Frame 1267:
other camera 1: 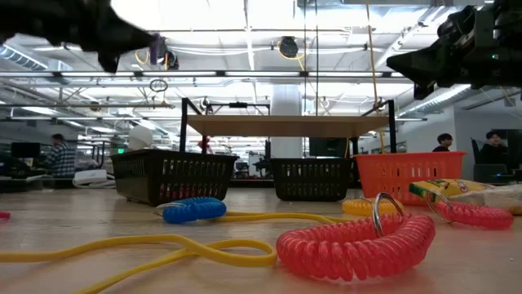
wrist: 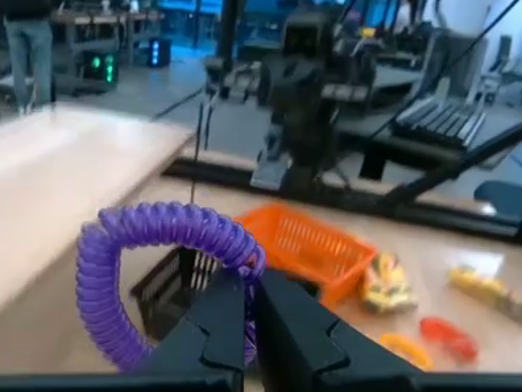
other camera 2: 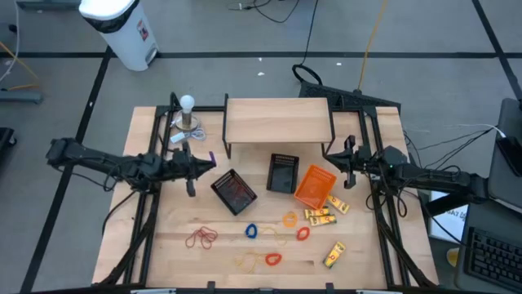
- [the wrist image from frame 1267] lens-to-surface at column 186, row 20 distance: 4102 mm
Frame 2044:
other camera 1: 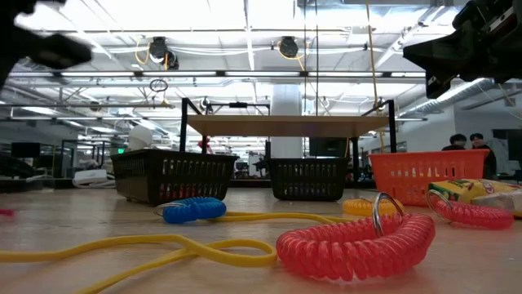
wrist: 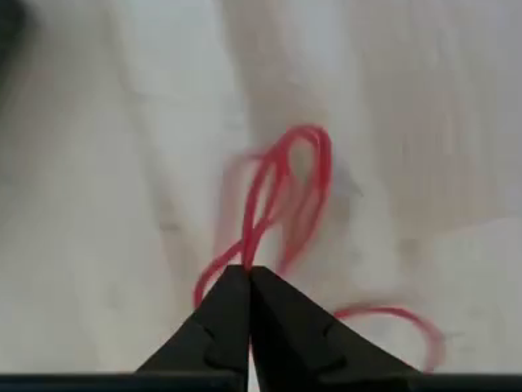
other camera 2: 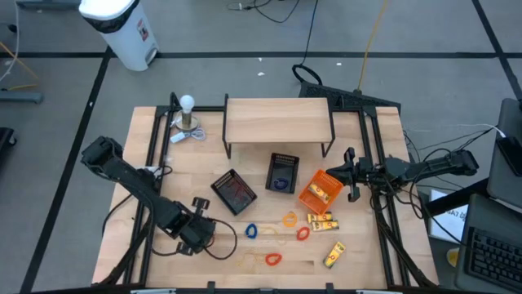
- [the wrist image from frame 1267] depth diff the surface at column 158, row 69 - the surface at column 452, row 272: 3694 mm
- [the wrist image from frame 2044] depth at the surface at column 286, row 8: 174 mm
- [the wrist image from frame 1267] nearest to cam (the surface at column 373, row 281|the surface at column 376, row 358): the surface at column 376, row 358
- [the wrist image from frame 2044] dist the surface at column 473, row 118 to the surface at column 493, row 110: 8 mm
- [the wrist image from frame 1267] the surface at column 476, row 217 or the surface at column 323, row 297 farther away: the surface at column 476, row 217
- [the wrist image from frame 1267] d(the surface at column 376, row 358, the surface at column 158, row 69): 4538 mm
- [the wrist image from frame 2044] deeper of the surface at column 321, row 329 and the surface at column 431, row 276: the surface at column 431, row 276
